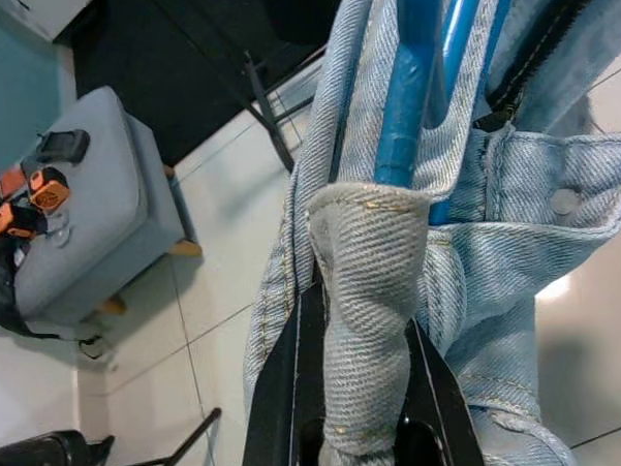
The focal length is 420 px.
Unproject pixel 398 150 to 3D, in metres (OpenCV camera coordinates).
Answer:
(0.014, -0.013, 0.067)

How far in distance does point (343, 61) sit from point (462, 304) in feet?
0.227

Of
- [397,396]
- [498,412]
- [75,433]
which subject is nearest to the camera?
[397,396]

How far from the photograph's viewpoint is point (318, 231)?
6.6 centimetres

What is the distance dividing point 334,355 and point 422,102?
0.042 metres

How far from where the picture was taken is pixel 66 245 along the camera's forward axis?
935mm

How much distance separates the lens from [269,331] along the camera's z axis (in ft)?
0.346

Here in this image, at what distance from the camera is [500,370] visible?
10.6 cm

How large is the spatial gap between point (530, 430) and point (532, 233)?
0.044 metres

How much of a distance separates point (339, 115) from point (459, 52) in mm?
33

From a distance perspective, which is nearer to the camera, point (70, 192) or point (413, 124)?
point (413, 124)

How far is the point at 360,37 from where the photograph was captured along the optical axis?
0.113 meters

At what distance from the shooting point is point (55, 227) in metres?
0.959

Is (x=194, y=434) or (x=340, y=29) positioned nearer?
(x=340, y=29)

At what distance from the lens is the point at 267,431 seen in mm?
63

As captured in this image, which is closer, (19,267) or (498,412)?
(498,412)

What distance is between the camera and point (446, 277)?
3.69 inches

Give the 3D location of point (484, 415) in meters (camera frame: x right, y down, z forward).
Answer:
(0.040, 0.042, 0.094)

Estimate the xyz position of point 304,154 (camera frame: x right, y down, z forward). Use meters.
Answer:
(-0.002, -0.020, 0.107)

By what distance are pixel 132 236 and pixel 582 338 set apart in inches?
37.00

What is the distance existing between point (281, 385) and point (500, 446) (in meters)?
0.052

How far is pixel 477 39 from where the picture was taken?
0.108 m

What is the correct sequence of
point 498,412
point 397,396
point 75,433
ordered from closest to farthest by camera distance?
point 397,396
point 498,412
point 75,433
